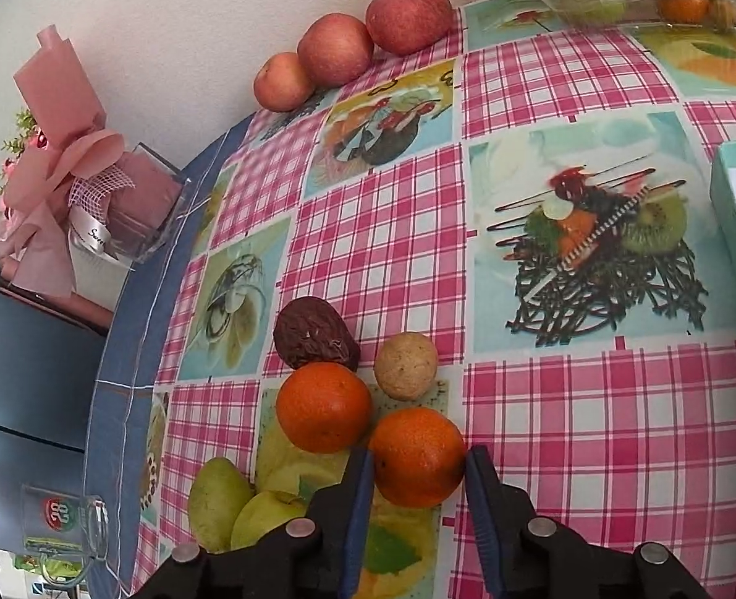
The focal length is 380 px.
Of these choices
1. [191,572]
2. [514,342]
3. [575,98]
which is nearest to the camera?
[191,572]

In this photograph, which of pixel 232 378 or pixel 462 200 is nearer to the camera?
pixel 462 200

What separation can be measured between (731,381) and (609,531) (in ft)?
0.220

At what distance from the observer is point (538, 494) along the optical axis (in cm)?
10.7

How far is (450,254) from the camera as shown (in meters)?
0.172

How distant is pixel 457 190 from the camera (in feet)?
0.606

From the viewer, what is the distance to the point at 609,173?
0.139m

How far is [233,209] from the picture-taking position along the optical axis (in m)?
0.336

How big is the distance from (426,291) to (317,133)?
20.1 centimetres

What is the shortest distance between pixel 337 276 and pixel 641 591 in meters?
0.194

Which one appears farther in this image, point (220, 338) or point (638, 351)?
point (220, 338)

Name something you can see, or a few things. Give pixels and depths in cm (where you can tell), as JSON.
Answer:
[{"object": "orange", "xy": [418, 457], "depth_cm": 11.2}, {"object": "pink gift bouquet", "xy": [78, 194]}, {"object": "dark avocado", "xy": [313, 335], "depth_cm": 16.6}, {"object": "small brown fruit", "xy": [406, 366], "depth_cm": 13.6}, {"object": "glass mug", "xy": [68, 522]}]

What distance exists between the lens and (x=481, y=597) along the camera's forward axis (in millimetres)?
99

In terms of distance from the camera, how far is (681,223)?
11.2cm

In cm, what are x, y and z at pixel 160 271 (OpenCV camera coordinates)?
(-26.0, -4.3, 42.4)

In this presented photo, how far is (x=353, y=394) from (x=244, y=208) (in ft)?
0.786

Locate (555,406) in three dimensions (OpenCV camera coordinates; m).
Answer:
(0.065, 0.036, 0.117)

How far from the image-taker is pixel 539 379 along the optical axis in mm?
124
